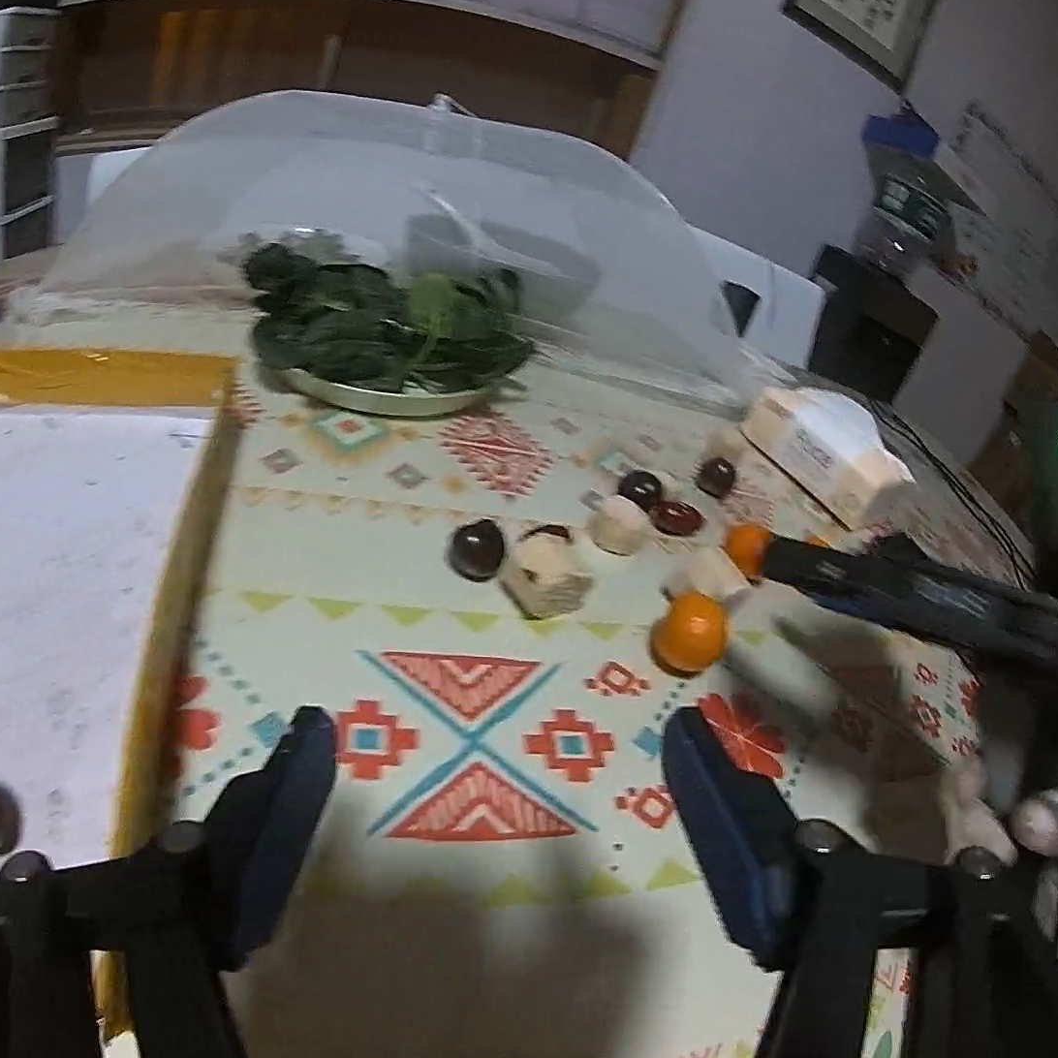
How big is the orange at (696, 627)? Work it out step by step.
Real size ≈ 3.7 cm
Edges: (668, 669), (714, 601)
Size in pixels = √((714 - 668)² + (669 - 601)²) = 82 px
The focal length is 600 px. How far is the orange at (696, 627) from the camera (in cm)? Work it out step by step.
Depth = focal length × real size / size in pixels = 600 × 3.7 / 82 = 27.1 cm
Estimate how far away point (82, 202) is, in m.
1.024
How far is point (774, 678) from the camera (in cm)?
28.4
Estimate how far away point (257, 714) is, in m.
0.196
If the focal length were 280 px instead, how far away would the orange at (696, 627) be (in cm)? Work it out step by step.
Depth = focal length × real size / size in pixels = 280 × 3.7 / 82 = 12.6 cm
